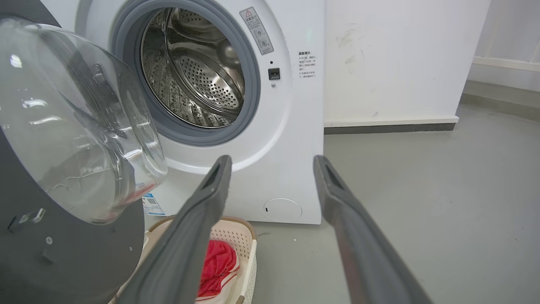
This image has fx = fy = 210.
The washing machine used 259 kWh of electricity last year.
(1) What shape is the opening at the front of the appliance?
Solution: Round
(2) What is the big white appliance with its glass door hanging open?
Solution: A washing machine
(3) I'd like to know the distance between the red cloth @ x=215, y=261 and the point at x=271, y=243.
Solution: 17.9 cm.
(4) From the viewpoint of this shot, is the red cloth @ x=215, y=261 under 24 cm away? Write 1 for yes and 0 for no.
Solution: 0
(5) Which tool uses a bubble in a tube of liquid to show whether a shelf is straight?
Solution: A spirit level
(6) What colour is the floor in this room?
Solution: The floor is grey.
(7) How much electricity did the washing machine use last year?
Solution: It used 259 kWh last year.
